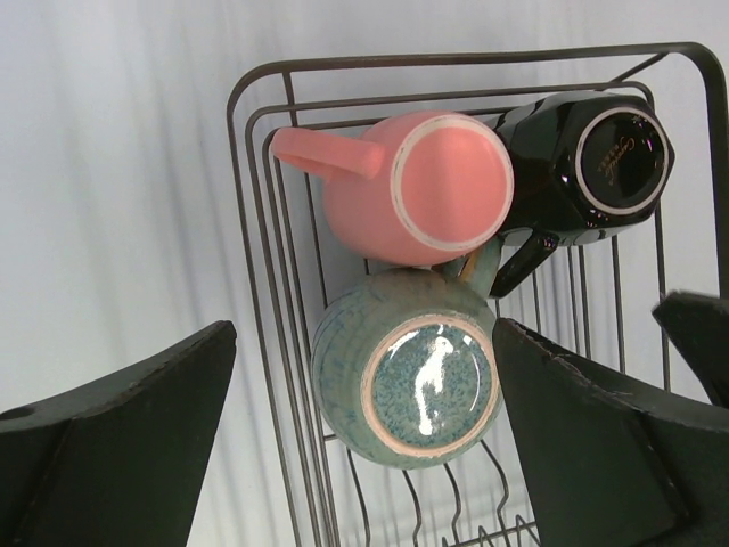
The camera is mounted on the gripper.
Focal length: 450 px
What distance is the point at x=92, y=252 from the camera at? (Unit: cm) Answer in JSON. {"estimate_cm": 27.2}
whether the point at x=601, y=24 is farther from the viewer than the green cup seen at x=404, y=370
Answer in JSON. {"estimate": true}
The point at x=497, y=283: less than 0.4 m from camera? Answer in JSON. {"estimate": true}
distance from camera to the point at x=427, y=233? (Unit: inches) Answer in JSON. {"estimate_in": 7.4}
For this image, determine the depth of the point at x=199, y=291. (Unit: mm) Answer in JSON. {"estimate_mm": 288}
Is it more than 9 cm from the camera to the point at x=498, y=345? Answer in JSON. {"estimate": true}
